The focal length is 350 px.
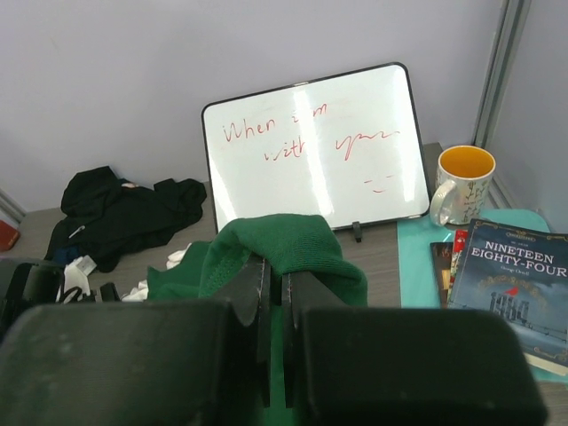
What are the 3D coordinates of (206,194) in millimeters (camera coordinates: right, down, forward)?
(-192, -43, 844)

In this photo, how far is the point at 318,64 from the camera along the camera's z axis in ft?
2.191

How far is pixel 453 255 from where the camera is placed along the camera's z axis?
22.36 inches

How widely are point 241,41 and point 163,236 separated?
1.410 ft

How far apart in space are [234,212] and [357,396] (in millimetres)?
671

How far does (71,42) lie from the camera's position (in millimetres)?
626

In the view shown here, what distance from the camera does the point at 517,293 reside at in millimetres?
483

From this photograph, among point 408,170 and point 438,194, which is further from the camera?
point 408,170

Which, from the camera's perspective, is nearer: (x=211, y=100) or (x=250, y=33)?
(x=250, y=33)

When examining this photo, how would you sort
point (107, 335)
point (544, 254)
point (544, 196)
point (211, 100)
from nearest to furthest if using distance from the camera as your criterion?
1. point (107, 335)
2. point (544, 254)
3. point (544, 196)
4. point (211, 100)

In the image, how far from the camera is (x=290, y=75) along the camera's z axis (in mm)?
683

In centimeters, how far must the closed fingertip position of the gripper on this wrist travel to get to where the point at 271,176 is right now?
54.5

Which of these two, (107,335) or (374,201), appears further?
(374,201)

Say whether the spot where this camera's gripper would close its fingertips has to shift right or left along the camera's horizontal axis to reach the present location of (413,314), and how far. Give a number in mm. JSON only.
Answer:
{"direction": "right", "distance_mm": 16}

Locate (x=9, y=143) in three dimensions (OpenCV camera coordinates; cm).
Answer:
(-62.9, -15.8, 78.4)

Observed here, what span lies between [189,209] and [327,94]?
393mm

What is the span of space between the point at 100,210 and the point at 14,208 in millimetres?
375

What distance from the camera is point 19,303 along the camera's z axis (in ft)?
1.366

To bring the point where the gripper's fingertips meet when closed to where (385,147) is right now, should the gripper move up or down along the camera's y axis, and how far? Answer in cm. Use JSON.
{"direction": "up", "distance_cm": 14.0}

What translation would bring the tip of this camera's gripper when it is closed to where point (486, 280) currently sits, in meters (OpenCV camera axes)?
(0.298, 0.081, 0.357)

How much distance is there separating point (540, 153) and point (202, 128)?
62.6cm

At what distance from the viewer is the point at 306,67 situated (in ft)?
2.204

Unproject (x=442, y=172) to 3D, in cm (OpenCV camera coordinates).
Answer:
(26.2, -6.7, 57.7)

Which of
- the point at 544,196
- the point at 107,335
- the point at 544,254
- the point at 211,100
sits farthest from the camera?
the point at 211,100

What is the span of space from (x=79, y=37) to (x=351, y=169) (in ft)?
1.805

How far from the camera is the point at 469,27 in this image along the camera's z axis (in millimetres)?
621

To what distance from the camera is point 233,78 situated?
0.686 metres
